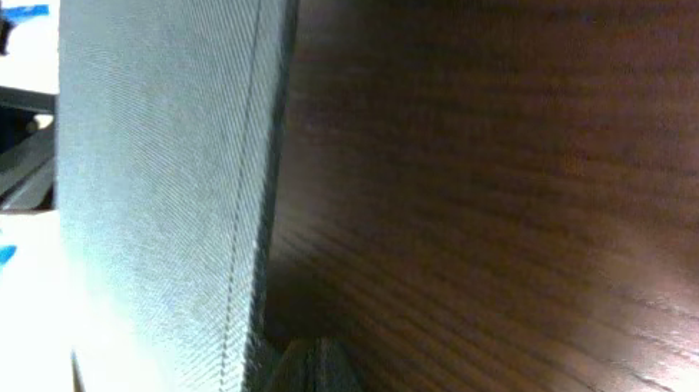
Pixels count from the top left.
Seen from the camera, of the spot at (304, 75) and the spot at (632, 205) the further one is the spot at (304, 75).
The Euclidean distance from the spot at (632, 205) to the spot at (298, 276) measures 131 mm.
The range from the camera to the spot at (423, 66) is 136 mm.
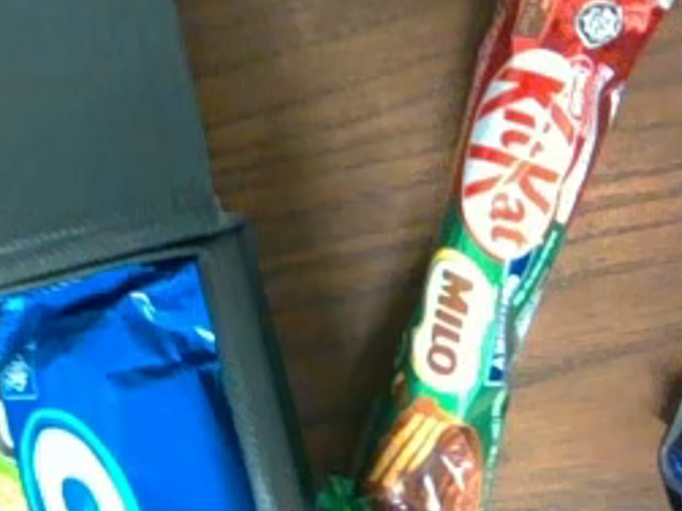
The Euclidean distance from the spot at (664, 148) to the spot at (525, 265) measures 50 mm.
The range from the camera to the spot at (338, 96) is 203 mm.
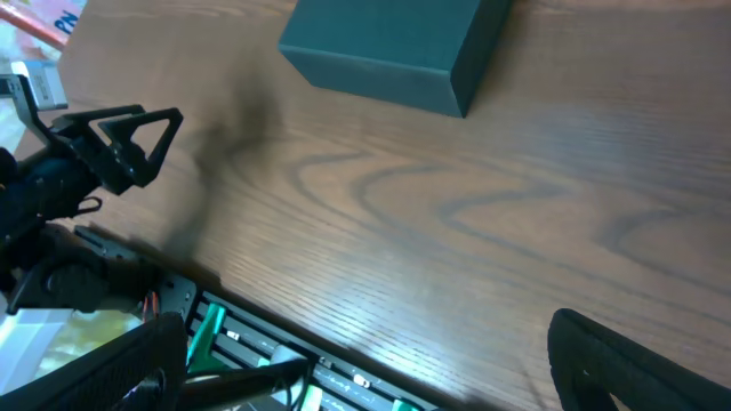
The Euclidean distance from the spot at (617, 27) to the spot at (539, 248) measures 219 mm.
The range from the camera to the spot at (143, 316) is 434 mm.
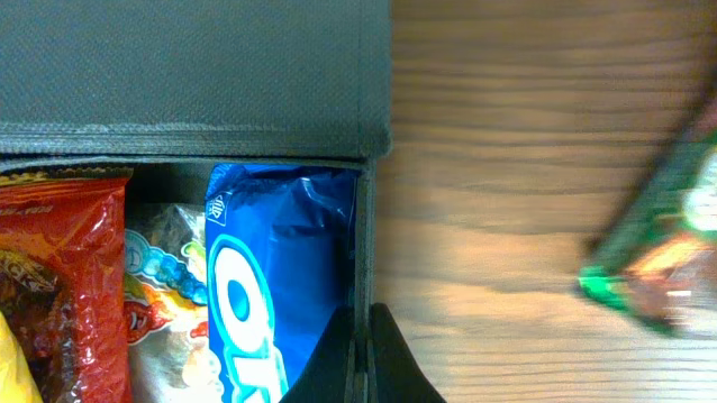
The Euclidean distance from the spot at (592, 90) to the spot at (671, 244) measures 62 mm.
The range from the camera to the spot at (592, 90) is 141 mm.
